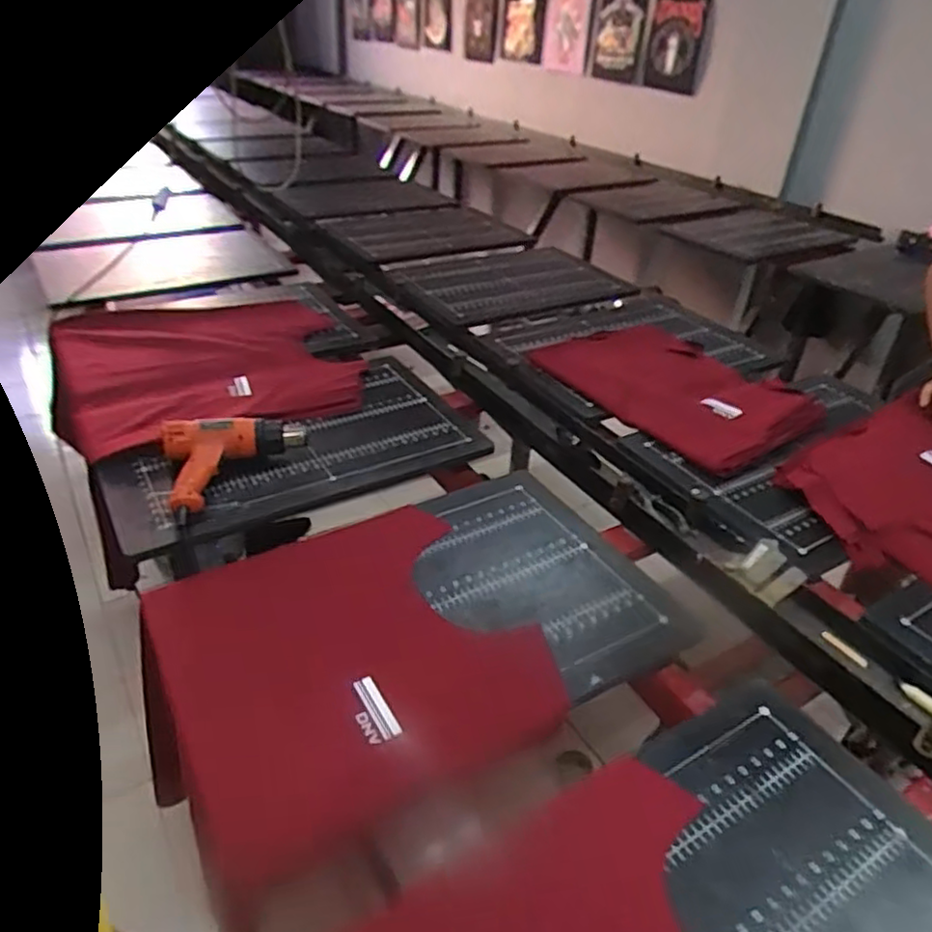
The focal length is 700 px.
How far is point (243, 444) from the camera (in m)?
1.04
